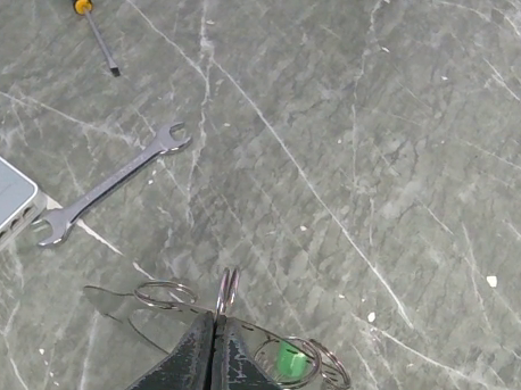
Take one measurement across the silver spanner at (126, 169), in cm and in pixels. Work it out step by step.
True size ≈ 13.9 cm
Endpoints: (51, 228), (171, 134)
Size in the image = √((171 − 51)² + (228 − 134)²) = 152 px
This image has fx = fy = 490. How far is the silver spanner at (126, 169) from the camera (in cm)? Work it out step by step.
Depth = focal length × true size ÷ size in the image = 490 × 13.9 ÷ 152 = 44.8 cm
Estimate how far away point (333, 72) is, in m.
0.495
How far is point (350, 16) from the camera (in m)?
0.525
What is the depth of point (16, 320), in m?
0.399
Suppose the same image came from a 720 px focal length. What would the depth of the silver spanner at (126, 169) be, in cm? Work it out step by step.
Depth = focal length × true size ÷ size in the image = 720 × 13.9 ÷ 152 = 65.8 cm
